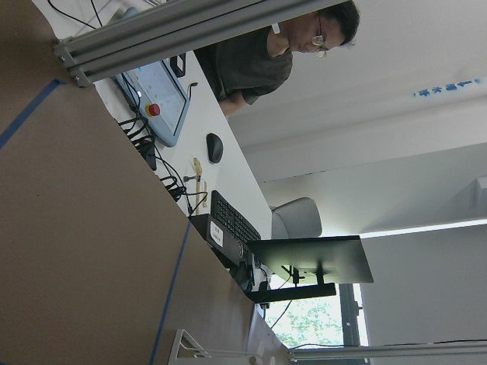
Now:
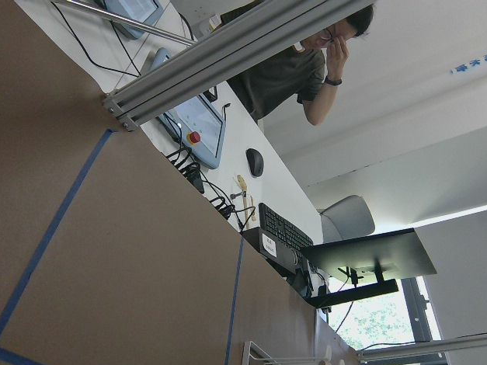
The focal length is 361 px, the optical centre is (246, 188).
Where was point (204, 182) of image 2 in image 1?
[157, 159]
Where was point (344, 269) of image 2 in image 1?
[287, 268]
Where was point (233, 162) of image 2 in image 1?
[191, 144]
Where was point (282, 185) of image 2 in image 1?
[239, 177]
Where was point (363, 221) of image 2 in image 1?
[312, 224]
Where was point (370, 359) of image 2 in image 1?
[300, 358]
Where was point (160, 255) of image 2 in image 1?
[95, 228]
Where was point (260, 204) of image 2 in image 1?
[213, 191]
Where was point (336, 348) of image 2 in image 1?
[269, 344]
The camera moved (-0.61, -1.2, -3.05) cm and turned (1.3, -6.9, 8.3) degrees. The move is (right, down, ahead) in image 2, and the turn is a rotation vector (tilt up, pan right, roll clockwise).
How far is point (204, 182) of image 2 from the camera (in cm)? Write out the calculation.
Same point in image 1: (157, 159)
Lens distortion: small
Without the rotation = (157, 159) rotated by (-1.3, 6.9, -8.3) degrees = (199, 178)
Parallax in x = 199 - 204 = -5 px, too small to triangulate
Estimated depth ≈ 97.7 cm
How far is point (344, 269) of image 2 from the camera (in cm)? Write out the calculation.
Same point in image 1: (287, 268)
Lens distortion: small
Without the rotation = (287, 268) rotated by (-1.3, 6.9, -8.3) degrees = (344, 268)
Parallax in y = 268 - 269 = -1 px, too small to triangulate
Estimated depth ≈ 118.8 cm
